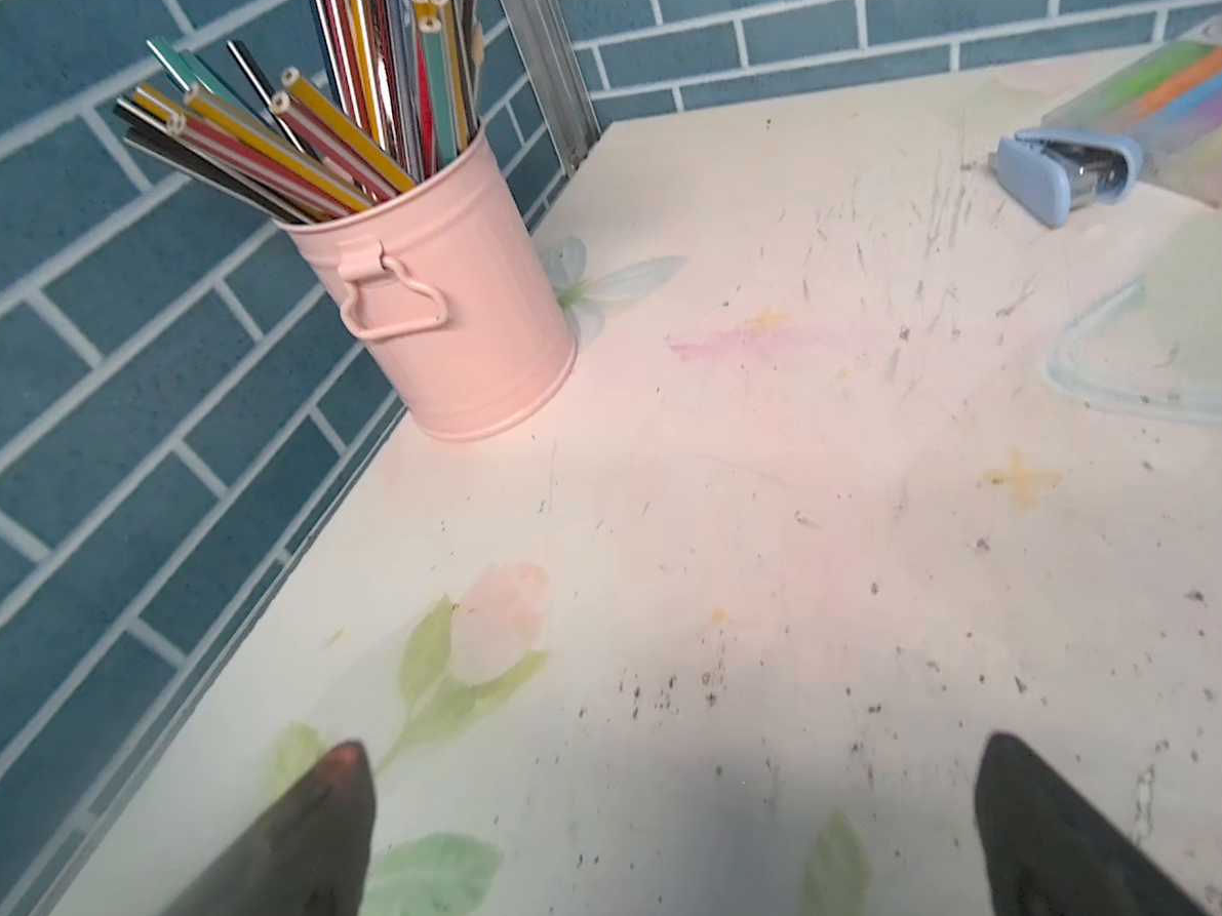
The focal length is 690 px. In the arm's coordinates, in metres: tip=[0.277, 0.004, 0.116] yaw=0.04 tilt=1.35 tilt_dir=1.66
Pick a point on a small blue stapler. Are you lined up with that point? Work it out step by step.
Small blue stapler: pixel (1066, 172)
Spot straight below the gripper: below the picture
Offset right in the picture ≈ 0.174 m
Offset up in the picture ≈ 0.258 m
Picture right, in the arm's axes = (cos(yaw), sin(yaw)) = (cos(0.04), sin(0.04)) = (0.999, 0.040)
Picture up, in the arm's axes = (-sin(yaw), cos(yaw)) = (-0.040, 0.999)
Move = offset right * picture right + offset up * picture up = 0.174 * (0.999, 0.040) + 0.258 * (-0.040, 0.999) = (0.164, 0.265) m
Goal = tip + move = (0.277, 0.004) + (0.164, 0.265) = (0.441, 0.269) m
Distance to move = sqrt(0.164^2 + 0.265^2) = 0.312 m
Lined up (within 0.02 m)? 0.312 >= 0.02, so no
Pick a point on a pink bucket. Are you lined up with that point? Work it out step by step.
Pink bucket: pixel (458, 306)
Spot straight below the gripper: below the picture
Offset right in the picture ≈ -0.102 m
Offset up in the picture ≈ 0.207 m
Picture right, in the arm's axes = (cos(yaw), sin(yaw)) = (cos(0.04), sin(0.04)) = (0.999, 0.040)
Picture up, in the arm's axes = (-sin(yaw), cos(yaw)) = (-0.040, 0.999)
Move = offset right * picture right + offset up * picture up = -0.102 * (0.999, 0.040) + 0.207 * (-0.040, 0.999) = (-0.110, 0.203) m
Goal = tip + move = (0.277, 0.004) + (-0.110, 0.203) = (0.167, 0.207) m
Distance to move = sqrt((-0.110)^2 + 0.203^2) = 0.231 m
Lined up (within 0.02 m)? 0.231 >= 0.02, so no
